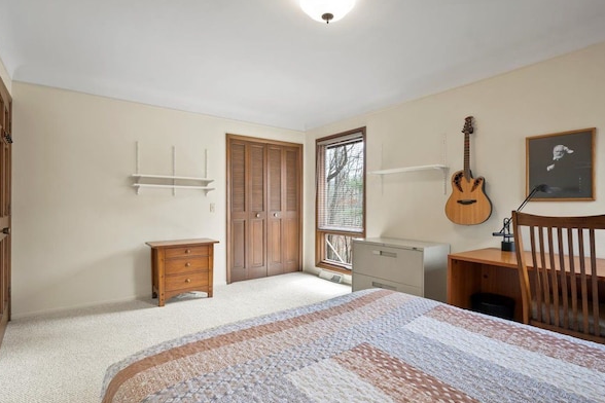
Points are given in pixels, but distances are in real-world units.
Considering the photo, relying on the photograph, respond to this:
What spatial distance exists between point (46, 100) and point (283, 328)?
11.8 feet

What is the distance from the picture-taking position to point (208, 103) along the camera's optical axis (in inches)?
167

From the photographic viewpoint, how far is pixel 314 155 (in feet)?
16.5

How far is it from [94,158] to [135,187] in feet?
1.65

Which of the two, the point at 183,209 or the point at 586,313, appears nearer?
the point at 586,313

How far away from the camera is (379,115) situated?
4.04m

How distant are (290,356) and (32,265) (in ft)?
11.4

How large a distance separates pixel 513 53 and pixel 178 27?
2708 mm

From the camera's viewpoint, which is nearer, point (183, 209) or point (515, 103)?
point (515, 103)

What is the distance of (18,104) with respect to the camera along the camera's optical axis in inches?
126

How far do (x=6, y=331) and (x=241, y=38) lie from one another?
3.19m

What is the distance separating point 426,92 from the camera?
3.46 metres

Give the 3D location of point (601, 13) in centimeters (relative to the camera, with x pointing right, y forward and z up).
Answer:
(202, 216, 127)

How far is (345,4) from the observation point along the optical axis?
78.7 inches

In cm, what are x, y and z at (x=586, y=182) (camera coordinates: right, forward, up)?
(211, 238, 14)

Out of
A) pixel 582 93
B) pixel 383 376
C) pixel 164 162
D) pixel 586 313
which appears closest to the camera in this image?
pixel 383 376

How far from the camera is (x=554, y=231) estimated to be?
2673mm

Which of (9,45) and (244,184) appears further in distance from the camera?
(244,184)

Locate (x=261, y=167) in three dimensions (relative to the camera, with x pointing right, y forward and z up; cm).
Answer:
(-60, 481, 51)

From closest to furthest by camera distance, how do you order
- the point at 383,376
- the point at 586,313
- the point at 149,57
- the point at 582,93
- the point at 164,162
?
the point at 383,376, the point at 586,313, the point at 582,93, the point at 149,57, the point at 164,162

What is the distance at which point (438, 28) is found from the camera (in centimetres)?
240

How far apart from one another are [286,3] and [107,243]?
3.11 metres

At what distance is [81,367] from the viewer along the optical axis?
228 cm
